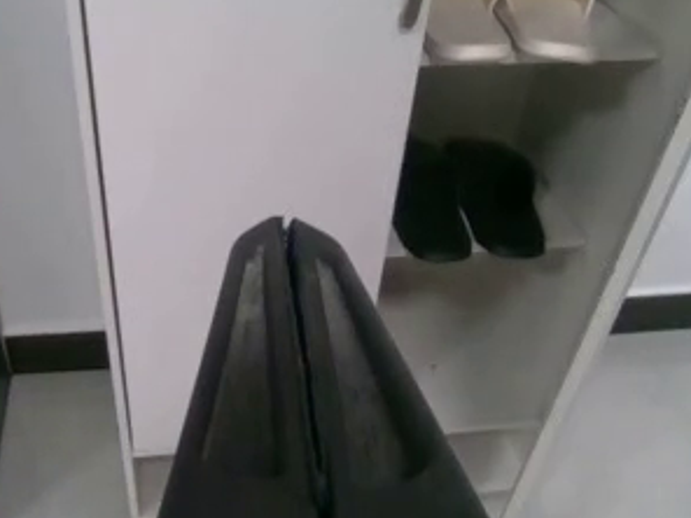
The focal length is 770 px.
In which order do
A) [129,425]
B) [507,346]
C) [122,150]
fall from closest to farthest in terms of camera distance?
[122,150]
[129,425]
[507,346]

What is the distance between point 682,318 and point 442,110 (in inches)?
19.86

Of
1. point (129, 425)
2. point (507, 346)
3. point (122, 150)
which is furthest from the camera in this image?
point (507, 346)

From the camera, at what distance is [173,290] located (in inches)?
23.31

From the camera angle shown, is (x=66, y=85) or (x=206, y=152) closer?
(x=206, y=152)

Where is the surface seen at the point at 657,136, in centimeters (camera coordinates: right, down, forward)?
(23.6, -9.5, 63.1)

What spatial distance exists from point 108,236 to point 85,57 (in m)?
0.14

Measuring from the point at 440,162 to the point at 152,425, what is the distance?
14.71 inches

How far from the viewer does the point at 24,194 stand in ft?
2.53

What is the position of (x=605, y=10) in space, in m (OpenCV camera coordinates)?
(0.215, -0.210, 0.686)

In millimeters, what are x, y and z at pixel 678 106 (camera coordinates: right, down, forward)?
(241, -113, 607)

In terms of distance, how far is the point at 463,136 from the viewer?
847 mm

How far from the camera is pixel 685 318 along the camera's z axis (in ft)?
3.62

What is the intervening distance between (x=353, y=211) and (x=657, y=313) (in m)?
0.66

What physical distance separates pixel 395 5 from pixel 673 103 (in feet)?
0.81

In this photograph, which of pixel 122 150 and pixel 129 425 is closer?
pixel 122 150

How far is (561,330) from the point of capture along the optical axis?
0.77 metres

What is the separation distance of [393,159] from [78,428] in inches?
20.67

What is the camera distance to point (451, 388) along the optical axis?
32.05 inches

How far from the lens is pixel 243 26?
0.48 m

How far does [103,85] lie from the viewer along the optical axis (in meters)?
0.47

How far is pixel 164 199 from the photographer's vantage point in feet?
1.77

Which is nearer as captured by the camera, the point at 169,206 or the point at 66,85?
the point at 169,206
